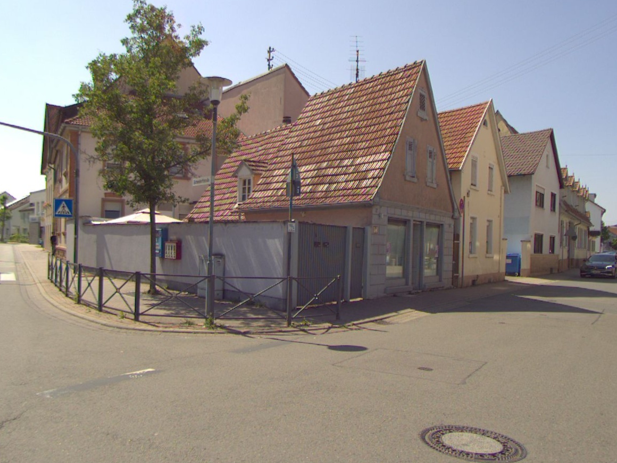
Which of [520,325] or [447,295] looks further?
[447,295]

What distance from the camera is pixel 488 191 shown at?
2506 centimetres

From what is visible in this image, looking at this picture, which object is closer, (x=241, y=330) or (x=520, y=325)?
(x=241, y=330)

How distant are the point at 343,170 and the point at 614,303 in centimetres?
887

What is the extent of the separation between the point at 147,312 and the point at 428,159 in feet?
39.4

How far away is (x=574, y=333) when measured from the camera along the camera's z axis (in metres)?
10.2

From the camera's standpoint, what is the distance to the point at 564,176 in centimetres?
4556

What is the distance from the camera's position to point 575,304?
15415 mm

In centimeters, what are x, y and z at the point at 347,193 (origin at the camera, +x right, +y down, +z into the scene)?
(115, -109, 1581)

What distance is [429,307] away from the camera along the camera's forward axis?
1381cm

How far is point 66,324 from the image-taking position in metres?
9.07

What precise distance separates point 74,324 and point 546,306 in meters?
11.9

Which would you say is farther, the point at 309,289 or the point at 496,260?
the point at 496,260

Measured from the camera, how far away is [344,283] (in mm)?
14277

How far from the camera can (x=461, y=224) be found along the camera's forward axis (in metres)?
22.0

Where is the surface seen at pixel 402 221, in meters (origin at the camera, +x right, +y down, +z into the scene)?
(3.12, -0.33, 17.66)

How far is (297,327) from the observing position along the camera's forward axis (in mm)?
10001

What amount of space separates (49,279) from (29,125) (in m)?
7.27

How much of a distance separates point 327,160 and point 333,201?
6.92 feet

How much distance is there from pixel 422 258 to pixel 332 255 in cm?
694

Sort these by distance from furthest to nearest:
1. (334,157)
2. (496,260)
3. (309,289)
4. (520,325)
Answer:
(496,260), (334,157), (309,289), (520,325)

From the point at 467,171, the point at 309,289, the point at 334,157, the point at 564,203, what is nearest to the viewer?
the point at 309,289

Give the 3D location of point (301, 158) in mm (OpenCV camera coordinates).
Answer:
(-289, -2565, 19339)
